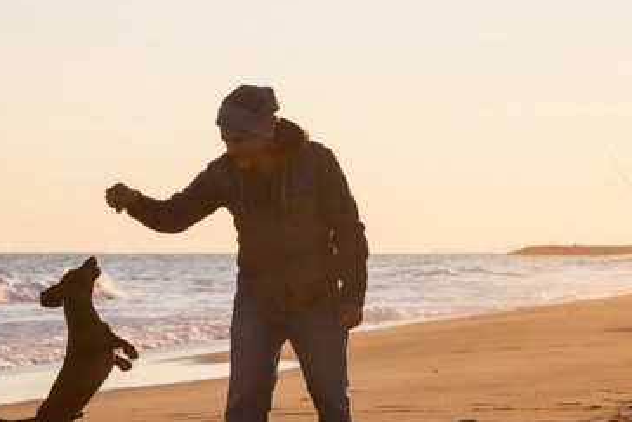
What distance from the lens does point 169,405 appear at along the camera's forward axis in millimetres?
12433

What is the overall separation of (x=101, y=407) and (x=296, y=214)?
19.4 ft

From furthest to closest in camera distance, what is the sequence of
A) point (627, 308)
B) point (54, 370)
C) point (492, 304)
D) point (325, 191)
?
1. point (492, 304)
2. point (627, 308)
3. point (54, 370)
4. point (325, 191)

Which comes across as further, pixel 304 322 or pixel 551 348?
pixel 551 348

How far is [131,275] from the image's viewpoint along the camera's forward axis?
65016 mm

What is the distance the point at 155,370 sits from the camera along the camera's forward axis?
16.9m

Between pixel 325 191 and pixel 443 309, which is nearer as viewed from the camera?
pixel 325 191

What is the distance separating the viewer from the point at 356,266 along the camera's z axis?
22.5 ft

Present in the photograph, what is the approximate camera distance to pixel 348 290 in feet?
22.5

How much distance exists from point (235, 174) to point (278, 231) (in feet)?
1.01

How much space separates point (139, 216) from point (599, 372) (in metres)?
8.41

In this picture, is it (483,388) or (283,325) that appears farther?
(483,388)

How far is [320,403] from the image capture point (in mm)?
7044

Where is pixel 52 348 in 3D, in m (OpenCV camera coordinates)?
(-3.29, 1.72, 20.23)

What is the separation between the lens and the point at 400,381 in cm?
1427

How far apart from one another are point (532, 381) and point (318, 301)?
7075 mm

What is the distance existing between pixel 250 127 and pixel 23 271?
5982 centimetres

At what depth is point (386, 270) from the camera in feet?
224

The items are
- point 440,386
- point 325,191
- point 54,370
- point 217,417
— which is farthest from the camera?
point 54,370

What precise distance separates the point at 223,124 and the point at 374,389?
23.2 feet

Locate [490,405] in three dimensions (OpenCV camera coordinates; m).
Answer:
(1.25, 1.39, 11.69)

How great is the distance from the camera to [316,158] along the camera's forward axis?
22.5 ft

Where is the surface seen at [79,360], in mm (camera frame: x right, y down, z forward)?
(-949, 598, 6476)
